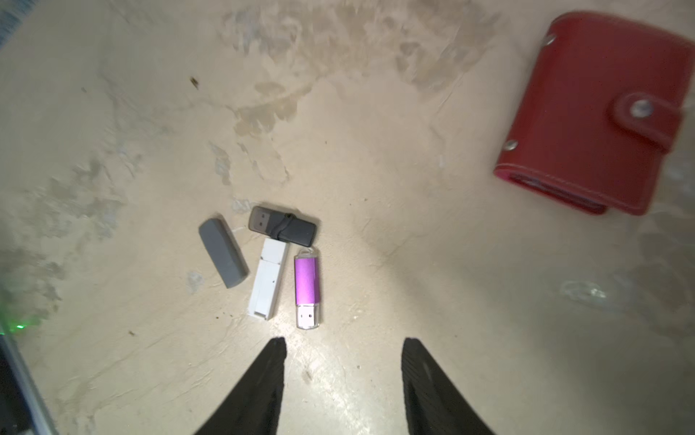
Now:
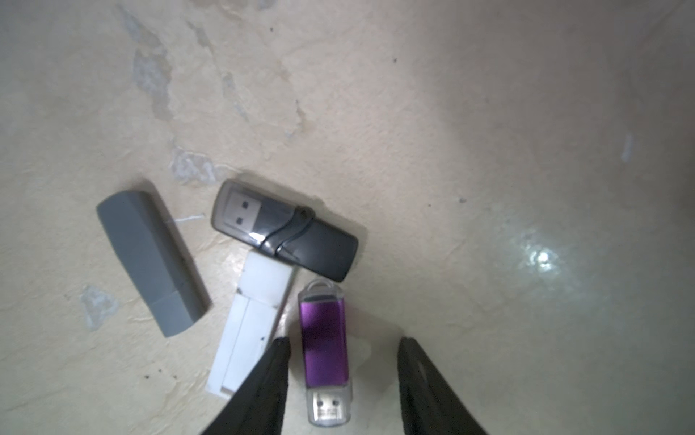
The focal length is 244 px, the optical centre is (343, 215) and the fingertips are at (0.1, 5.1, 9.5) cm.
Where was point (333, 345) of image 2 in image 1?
[308, 280]
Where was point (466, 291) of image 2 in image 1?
[375, 245]
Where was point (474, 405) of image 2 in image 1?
[391, 311]
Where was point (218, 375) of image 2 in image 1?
[252, 304]
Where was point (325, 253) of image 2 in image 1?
[300, 233]
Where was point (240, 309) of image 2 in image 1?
[262, 267]
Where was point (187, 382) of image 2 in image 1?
[237, 318]
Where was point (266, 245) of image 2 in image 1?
[273, 233]
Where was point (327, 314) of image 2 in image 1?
[304, 264]
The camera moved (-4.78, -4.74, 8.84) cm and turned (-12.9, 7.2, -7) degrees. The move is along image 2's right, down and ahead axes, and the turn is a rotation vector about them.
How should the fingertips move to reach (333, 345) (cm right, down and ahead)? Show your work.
In image 1: (308, 280)
Lens distortion: small
Corrected for the turn = (308, 280) rotated by (12.9, -7.2, 7) degrees = (273, 218)
Disparity in y = 218 - 345 = -127 px
Pixels from centre = 218 - 215 = 3 px
Depth = (focal length * move down - pixels from centre * move ahead) / disparity = (244 * (-4.74) - 3 * 8.84) / (-127) = (-1156.56 - 26.52) / (-127) = -1183.08 / (-127) = 9.3 cm
Right of the camera ≈ -0.4 cm
Down from the camera ≈ 4.6 cm
Offset = (right, down, depth) - fingertips = (-0.4, 4.6, 9.3) - (0.1, 5.1, 9.5) = (-0.5, -0.5, -0.2) cm
Is that point where the fingertips would close? yes
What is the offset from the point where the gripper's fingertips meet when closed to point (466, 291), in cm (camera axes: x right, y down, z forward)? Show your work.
In image 1: (375, 245)
Lens distortion: small
Corrected for the turn = (375, 245) rotated by (12.9, -7.2, 7) degrees = (344, 192)
Disparity in x = 344 - 466 = -122 px
Pixels from centre = 344 - 343 = 1 px
Depth = (focal length * move right - pixels from centre * move ahead) / disparity = (244 * (-4.78) - 1 * 8.84) / (-122) = (-1166.32 - 8.84) / (-122) = -1175.16 / (-122) = 9.6 cm
Right of the camera ≈ 4.9 cm
Down from the camera ≈ 2.8 cm
Offset = (right, down, depth) - fingertips = (4.9, 2.8, 9.6) - (0.1, 5.1, 9.5) = (4.8, -2.3, 0.1) cm
Is that point where the fingertips would close? no
